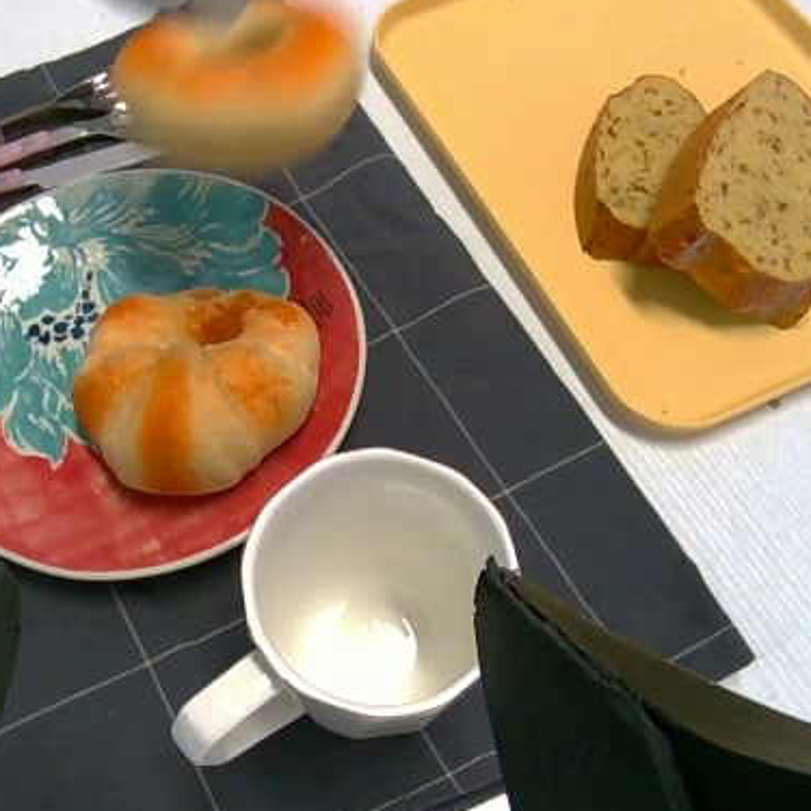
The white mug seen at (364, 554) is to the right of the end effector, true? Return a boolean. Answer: true
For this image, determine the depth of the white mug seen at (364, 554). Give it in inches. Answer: ~11.9 in
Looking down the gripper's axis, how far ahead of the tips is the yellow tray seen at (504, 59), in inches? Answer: ~16.3 in
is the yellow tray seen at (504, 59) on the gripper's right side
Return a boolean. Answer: true
